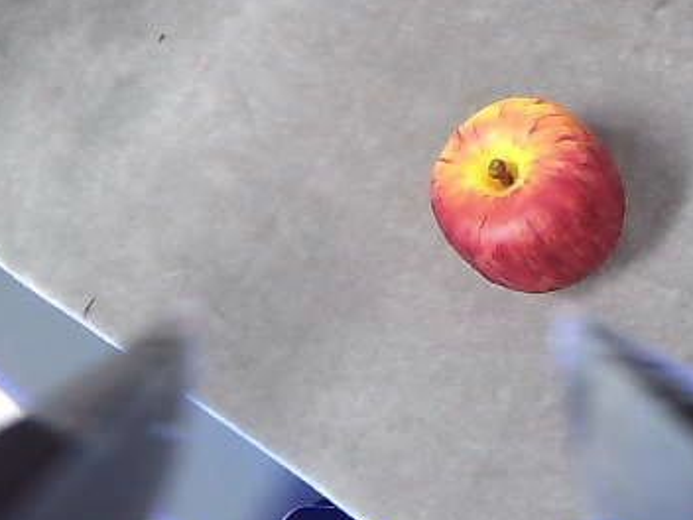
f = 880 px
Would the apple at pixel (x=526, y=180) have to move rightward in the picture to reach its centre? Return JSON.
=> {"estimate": "no"}
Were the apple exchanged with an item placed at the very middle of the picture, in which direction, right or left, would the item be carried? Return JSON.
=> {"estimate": "right"}
